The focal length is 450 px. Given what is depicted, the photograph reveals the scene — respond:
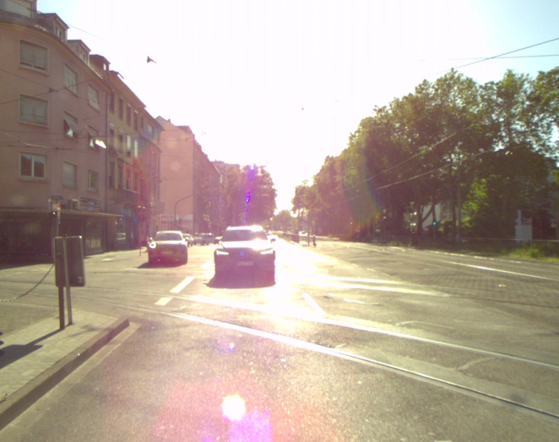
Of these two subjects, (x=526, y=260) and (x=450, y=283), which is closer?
(x=450, y=283)

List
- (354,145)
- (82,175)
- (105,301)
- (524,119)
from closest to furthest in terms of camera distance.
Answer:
(105,301), (82,175), (524,119), (354,145)

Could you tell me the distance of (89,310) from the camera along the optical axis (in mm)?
9041

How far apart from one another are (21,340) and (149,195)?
42.5 m

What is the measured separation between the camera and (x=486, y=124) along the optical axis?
5438 cm

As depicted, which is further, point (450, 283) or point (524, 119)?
point (524, 119)

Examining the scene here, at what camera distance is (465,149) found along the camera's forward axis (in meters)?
55.6

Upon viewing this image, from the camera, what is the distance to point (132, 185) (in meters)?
41.4

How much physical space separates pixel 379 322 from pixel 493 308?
117 inches

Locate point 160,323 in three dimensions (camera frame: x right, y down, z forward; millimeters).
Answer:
(-2133, 1807, 7763)

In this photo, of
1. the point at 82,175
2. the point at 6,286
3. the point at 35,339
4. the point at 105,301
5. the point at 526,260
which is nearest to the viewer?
the point at 35,339

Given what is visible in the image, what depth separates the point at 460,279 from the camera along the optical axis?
1494cm

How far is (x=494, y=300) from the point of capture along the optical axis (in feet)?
35.7

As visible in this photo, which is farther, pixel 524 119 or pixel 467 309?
pixel 524 119

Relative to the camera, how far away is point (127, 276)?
15897 millimetres

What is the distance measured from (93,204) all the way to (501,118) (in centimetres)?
3944

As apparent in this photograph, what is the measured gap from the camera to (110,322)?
776 centimetres

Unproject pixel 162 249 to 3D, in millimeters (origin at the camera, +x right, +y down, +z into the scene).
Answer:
(-5355, 1321, 19949)

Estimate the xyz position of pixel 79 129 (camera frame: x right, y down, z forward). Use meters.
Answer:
(-13.14, -5.92, 28.59)

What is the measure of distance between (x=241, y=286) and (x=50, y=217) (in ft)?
57.4

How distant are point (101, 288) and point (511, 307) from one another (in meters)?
10.4

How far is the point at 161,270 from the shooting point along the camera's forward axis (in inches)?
712

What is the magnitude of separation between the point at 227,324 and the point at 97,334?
220cm
